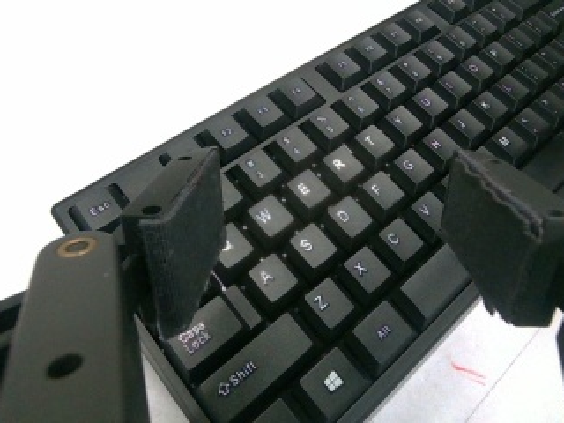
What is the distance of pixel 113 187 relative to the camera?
0.491 ft

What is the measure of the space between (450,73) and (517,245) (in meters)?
0.135

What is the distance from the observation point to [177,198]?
0.084 metres

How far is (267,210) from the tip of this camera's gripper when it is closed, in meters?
0.041

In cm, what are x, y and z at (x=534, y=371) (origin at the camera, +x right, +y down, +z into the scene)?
(9.8, 6.2, 14.1)

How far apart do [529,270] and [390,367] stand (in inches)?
2.78

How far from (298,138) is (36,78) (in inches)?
5.37

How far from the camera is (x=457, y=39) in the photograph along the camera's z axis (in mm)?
192

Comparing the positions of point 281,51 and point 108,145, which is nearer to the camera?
point 108,145

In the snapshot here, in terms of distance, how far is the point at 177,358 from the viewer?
4.81 inches

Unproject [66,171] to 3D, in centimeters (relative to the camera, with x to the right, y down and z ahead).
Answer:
(-9.3, -1.7, 17.2)

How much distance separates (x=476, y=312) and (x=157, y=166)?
0.141m

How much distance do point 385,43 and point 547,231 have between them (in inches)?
5.94

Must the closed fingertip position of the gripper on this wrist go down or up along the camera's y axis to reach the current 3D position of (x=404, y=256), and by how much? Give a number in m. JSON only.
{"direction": "down", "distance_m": 0.021}

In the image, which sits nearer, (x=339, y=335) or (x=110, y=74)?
(x=339, y=335)

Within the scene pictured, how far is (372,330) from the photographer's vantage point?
128 millimetres

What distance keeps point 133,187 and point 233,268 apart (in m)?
0.051

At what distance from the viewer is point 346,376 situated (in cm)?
12.2

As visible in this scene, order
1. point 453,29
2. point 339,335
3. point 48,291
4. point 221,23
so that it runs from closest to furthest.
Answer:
point 48,291 → point 339,335 → point 453,29 → point 221,23

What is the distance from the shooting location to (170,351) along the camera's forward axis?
124 millimetres

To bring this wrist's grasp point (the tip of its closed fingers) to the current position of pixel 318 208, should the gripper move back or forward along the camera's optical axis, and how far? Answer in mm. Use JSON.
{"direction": "forward", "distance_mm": 40}

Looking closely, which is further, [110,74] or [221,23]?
[221,23]

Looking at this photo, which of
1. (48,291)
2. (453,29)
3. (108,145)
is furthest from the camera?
(453,29)

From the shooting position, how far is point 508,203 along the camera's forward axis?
0.253ft

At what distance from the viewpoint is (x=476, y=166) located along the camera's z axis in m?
0.091

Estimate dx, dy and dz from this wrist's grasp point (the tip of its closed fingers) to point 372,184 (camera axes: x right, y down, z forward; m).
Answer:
(0.024, -0.006, 0.045)

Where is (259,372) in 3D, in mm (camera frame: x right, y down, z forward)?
(-7, 51, 121)
